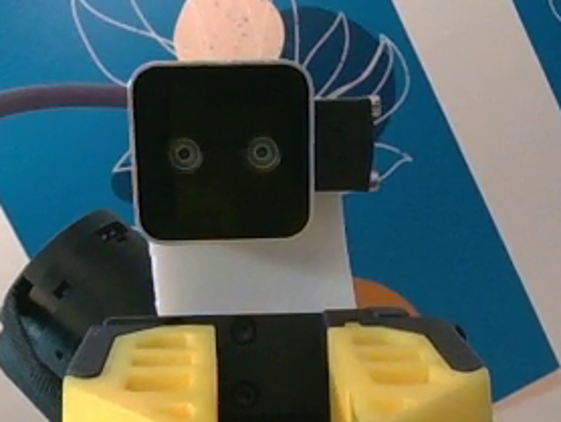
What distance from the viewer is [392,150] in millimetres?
768

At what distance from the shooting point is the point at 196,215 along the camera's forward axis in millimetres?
188

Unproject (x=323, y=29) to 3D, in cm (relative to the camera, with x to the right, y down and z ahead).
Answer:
(4.1, -16.9, 76.0)

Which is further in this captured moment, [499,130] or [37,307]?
[499,130]

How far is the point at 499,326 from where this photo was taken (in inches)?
30.68

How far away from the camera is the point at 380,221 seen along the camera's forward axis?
766 mm

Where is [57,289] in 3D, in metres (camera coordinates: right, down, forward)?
(-0.073, 0.026, 0.259)

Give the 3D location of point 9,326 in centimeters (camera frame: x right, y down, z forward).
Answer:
(-9.2, 3.9, 26.6)

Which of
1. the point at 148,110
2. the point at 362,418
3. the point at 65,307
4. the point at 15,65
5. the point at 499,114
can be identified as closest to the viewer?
the point at 362,418

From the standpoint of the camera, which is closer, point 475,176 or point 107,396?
point 107,396

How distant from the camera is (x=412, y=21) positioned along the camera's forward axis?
769 mm

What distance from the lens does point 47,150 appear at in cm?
73.4

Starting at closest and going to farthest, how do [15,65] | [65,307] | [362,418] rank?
[362,418], [65,307], [15,65]

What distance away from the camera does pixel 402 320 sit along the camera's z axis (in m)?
0.17

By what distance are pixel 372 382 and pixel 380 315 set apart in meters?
0.05

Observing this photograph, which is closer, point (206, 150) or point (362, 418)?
point (362, 418)

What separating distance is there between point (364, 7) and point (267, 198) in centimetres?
61.1

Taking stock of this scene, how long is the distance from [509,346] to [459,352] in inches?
26.42

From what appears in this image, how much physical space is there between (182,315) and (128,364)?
0.05 metres

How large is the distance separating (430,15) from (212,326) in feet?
2.12

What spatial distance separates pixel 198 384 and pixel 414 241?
2.153ft

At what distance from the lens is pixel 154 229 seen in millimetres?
187

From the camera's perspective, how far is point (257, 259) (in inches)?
7.58
